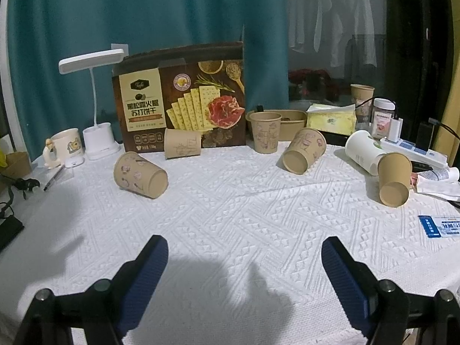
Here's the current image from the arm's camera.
If the arm carries something sideways from the mug to the brown paper cup at 136,174, which direction does it move across the picture, right or left?
right

Is it wrong to say that the mug sits right of the brown paper cup at 136,174 from the camera's point of view?
yes

If the plain cup at 265,123 and the lamp were both pushed rightward across the camera's view, which of the plain cup at 265,123 or the lamp would be in the lead?
the plain cup

To keep a tool well away from the plain cup at 265,123, on which side of the lamp should it wait, left or right in the image?
left

If the gripper traveled in a straight line from the camera to each object, which trip would be shorter, the brown paper cup at 136,174 or the lamp?
the brown paper cup

Towing the brown paper cup at 136,174 and the lamp away from the lens together, is the brown paper cup at 136,174 the trailing one?
yes

